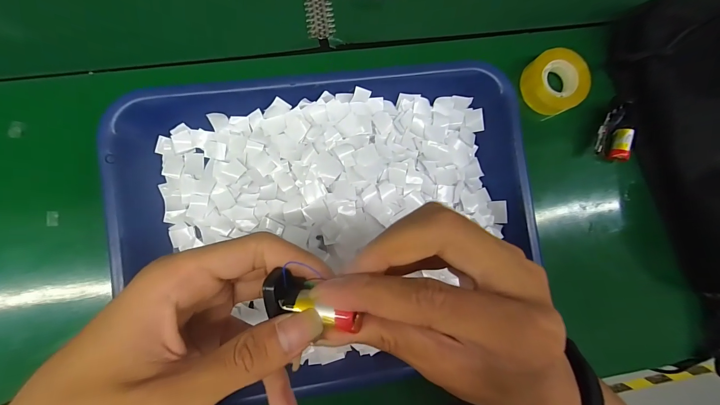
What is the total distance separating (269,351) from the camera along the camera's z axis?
0.123 metres

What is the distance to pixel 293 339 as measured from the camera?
0.126 metres

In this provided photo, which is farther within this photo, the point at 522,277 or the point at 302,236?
the point at 302,236

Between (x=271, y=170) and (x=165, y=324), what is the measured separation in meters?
0.157

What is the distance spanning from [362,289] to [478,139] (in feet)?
0.713

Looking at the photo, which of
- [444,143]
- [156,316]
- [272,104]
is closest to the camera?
[156,316]

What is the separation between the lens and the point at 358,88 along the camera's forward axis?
25.3 centimetres

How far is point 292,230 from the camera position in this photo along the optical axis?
25.3 cm

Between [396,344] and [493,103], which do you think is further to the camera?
[493,103]

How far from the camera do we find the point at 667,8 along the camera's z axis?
10.38 inches

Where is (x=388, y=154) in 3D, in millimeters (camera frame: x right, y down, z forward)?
(25, -41, 260)

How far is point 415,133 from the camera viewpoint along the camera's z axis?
0.883 feet

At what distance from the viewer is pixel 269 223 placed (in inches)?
10.11

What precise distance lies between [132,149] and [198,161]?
0.046 m

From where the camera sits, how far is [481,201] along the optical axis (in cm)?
27.6

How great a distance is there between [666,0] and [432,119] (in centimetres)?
22.9

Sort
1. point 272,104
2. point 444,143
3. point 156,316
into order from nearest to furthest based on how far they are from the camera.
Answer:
point 156,316 → point 272,104 → point 444,143

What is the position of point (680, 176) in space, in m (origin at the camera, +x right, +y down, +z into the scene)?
(0.298, -0.024, 0.282)

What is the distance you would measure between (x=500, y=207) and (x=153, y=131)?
30.4cm

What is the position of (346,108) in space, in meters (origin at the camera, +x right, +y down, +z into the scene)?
(-0.011, -0.079, 0.256)

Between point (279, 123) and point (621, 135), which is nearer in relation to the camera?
point (279, 123)

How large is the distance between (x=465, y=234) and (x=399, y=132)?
16.3 cm

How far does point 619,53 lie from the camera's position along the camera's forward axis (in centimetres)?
28.7
